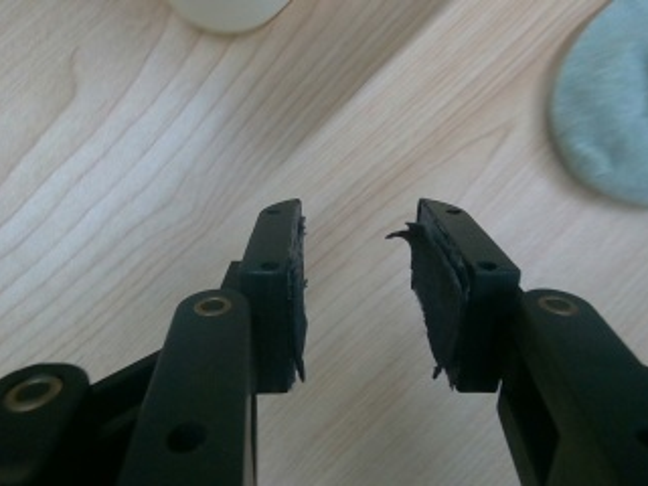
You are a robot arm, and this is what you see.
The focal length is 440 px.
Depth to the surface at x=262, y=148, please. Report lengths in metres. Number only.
0.16
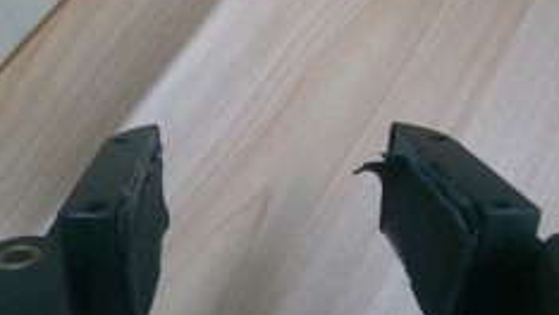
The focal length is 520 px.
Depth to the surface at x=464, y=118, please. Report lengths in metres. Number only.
0.17
